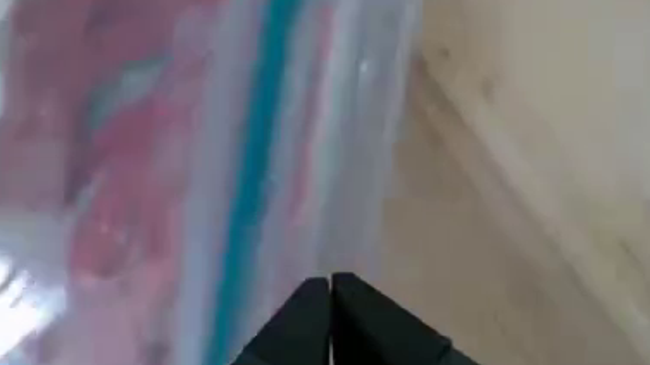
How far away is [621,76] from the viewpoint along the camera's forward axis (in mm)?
147

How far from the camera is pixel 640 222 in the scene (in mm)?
141

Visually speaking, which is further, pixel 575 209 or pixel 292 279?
pixel 292 279

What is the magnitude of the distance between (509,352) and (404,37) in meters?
0.10

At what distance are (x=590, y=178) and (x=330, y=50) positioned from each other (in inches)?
3.27

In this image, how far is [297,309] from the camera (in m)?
0.08

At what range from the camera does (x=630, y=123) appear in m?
0.14

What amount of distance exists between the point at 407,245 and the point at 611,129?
0.06 meters

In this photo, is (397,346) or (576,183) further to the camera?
(576,183)

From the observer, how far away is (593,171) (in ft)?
0.48

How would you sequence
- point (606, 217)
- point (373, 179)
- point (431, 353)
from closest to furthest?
point (431, 353)
point (606, 217)
point (373, 179)

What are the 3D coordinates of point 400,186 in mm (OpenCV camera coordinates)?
(22, 1, 168)

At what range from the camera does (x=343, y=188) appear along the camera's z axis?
0.17 meters

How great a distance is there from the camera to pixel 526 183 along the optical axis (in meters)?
0.15

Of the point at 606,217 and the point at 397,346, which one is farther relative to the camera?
the point at 606,217

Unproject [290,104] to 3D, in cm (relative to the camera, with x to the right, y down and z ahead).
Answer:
(-1.1, -2.5, 17.9)

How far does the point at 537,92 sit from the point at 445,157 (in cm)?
2.9

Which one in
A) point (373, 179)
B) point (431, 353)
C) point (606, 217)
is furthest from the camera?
point (373, 179)

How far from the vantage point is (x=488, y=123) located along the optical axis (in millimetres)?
159

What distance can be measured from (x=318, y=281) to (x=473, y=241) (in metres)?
0.07

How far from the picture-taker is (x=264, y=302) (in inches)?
7.06

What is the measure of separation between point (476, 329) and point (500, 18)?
0.09 metres

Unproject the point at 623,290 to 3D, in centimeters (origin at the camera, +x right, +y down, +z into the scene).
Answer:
(7.3, 2.6, 14.0)
